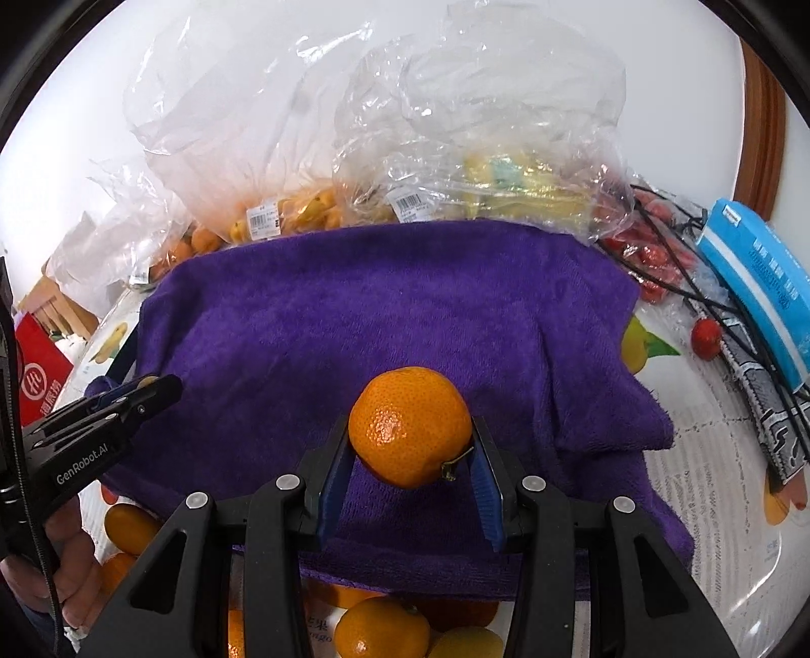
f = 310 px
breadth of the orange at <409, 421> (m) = 0.036
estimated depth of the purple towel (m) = 0.199
